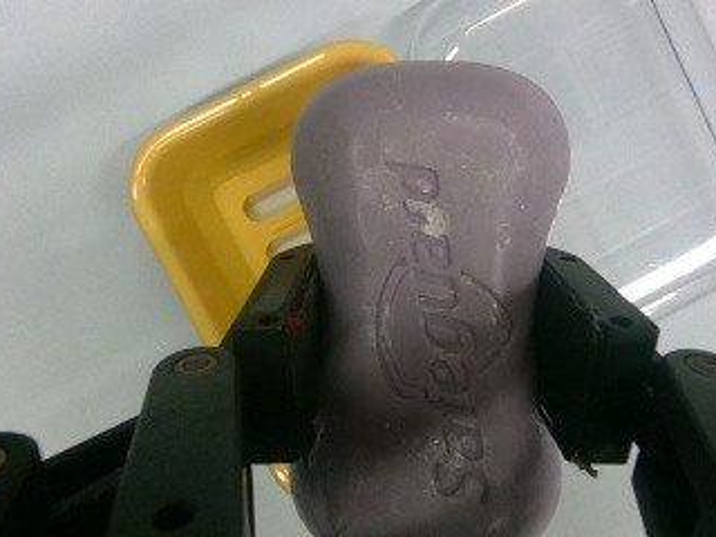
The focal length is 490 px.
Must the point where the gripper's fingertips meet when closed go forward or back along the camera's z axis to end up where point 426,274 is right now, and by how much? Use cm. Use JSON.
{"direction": "back", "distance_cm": 4.1}

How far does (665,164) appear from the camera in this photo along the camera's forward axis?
173 mm

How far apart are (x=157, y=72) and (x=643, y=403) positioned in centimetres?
17.8

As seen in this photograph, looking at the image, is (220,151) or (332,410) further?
(220,151)

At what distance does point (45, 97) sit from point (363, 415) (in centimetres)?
17.2

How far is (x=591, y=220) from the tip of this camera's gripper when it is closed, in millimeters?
98

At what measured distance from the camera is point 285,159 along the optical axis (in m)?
0.166

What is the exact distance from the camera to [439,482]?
0.073 meters

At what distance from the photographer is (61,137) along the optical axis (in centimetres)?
17.7

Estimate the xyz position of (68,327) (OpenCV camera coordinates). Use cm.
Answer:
(-10.7, 2.2, 18.4)

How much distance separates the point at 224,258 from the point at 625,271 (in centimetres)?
14.5

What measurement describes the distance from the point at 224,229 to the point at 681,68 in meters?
0.173

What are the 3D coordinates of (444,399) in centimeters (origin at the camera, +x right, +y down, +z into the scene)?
(1.3, 2.0, 7.4)

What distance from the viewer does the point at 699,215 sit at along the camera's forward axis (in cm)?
17.4

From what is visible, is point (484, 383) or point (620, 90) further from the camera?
point (620, 90)

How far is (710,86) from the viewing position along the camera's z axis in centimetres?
17.0

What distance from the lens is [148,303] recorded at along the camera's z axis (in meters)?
0.182

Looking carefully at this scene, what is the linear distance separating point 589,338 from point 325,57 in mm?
106

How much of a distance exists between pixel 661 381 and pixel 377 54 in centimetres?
11.1

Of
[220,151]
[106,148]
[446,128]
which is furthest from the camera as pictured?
[106,148]

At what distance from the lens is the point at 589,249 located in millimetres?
176

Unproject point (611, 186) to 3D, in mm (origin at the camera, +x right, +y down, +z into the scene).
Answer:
(93, -30, 174)

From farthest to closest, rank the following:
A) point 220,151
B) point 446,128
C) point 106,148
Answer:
point 106,148, point 220,151, point 446,128

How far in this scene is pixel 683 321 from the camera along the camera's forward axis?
17.8 cm

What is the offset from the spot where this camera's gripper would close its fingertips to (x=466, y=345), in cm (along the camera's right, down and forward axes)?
(0.2, 0.4, -4.0)

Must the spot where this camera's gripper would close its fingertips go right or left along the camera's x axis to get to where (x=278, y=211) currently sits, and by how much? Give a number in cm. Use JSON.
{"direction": "left", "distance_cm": 4.2}
